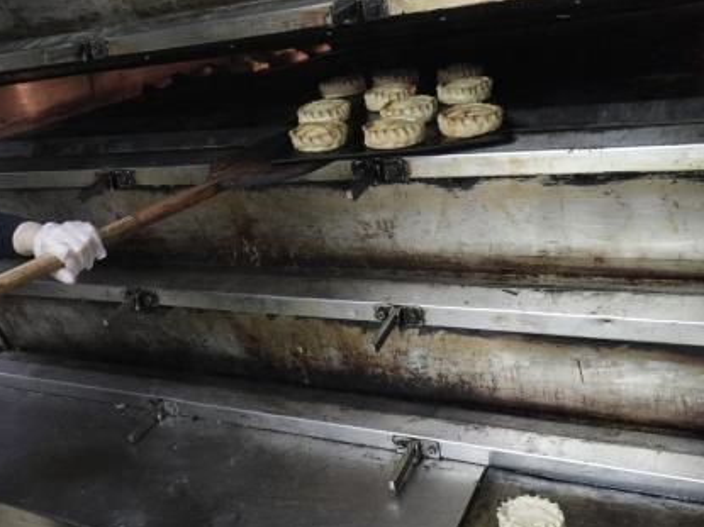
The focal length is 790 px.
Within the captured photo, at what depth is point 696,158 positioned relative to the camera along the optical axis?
5.14 ft

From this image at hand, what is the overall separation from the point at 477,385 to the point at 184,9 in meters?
1.23

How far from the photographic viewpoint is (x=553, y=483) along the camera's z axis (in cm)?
200

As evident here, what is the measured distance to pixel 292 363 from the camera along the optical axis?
234 cm

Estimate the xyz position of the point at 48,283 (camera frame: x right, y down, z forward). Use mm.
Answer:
(-917, 66, 2272)

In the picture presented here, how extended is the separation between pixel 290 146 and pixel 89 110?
1.05m

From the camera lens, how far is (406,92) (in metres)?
2.00

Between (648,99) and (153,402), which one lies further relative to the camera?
(153,402)

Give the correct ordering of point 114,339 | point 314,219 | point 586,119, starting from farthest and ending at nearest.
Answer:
1. point 114,339
2. point 314,219
3. point 586,119

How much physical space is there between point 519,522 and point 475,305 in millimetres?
453

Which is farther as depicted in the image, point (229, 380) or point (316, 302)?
point (229, 380)

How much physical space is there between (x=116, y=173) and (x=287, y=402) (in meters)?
0.81

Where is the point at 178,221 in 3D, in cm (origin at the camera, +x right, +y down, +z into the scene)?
(-51, -12, 227)

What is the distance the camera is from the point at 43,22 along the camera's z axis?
2147mm

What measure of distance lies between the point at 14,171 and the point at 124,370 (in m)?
0.77

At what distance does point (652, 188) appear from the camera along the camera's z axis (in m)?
1.82

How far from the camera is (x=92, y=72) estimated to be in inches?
99.0

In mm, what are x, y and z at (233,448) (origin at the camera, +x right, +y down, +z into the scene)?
(-344, 521, 2247)

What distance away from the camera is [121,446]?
229 centimetres

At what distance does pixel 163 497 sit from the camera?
2.07m

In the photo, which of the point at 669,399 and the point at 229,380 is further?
the point at 229,380

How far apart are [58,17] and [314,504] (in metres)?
1.50

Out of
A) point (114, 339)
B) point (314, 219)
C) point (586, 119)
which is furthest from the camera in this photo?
point (114, 339)
